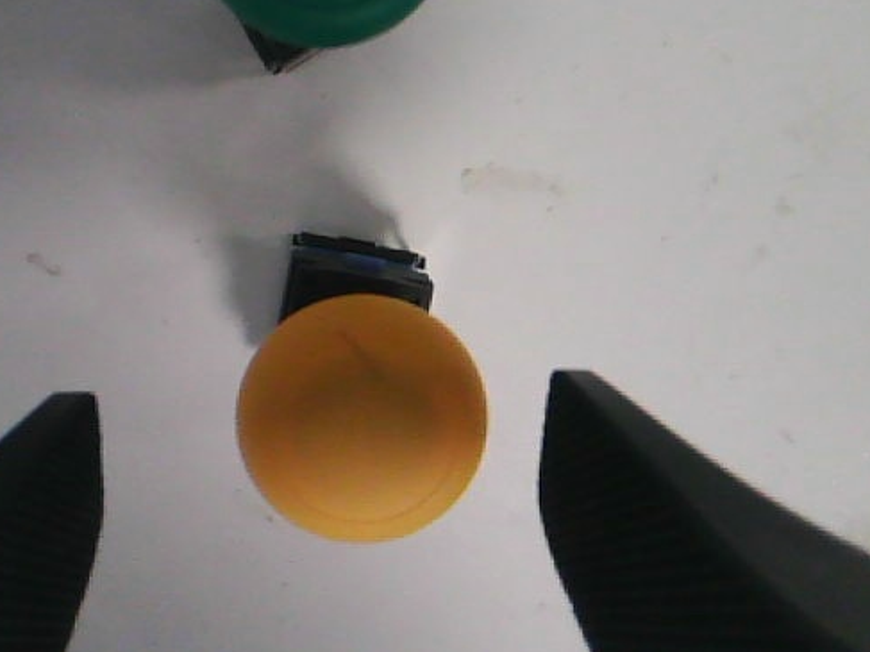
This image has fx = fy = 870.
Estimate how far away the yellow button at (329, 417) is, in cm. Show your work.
Real size ≈ 3.7 cm
Endpoints: (238, 417), (485, 417)
Apparent size = 485 - 238 = 247 px
Distance = focal length * real size / apparent size = 870 * 3.7 / 247 = 13.0 cm
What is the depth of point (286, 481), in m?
0.131
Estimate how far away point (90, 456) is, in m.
0.108
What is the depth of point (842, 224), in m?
0.214
